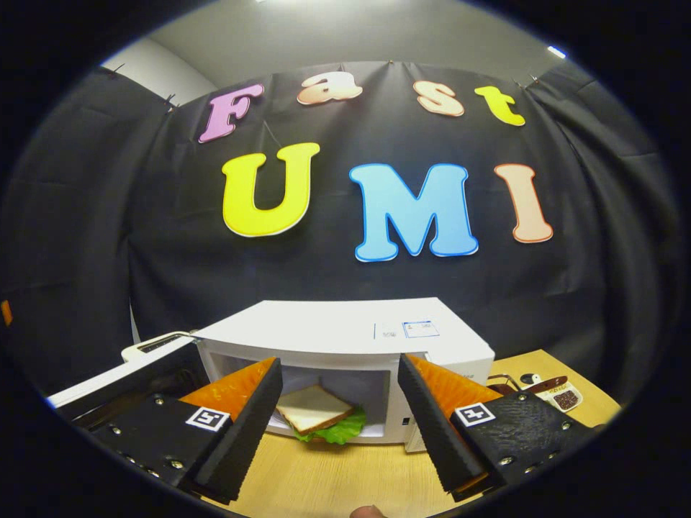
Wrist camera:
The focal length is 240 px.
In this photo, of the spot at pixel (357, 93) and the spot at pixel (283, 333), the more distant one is the spot at pixel (357, 93).
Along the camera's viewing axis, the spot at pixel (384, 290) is 22 in out.
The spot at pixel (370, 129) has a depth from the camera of 24 in.
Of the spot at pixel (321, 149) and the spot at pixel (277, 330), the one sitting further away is the spot at pixel (321, 149).
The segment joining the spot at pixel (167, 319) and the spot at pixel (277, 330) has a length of 25 in.
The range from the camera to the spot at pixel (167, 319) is 24 in.
